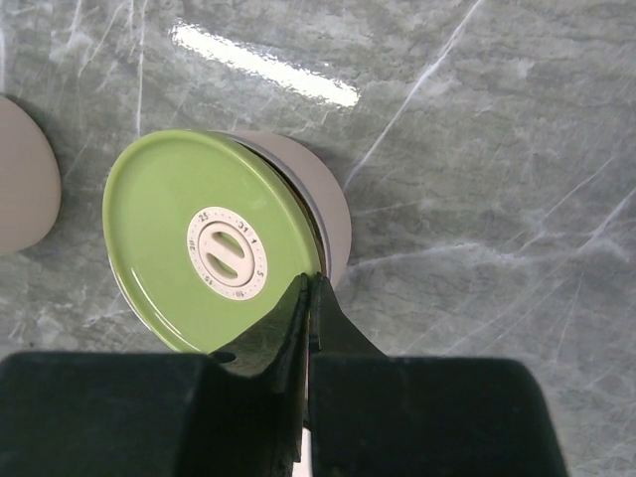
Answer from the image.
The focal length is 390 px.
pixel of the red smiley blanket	no red smiley blanket in view
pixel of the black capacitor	no black capacitor visible
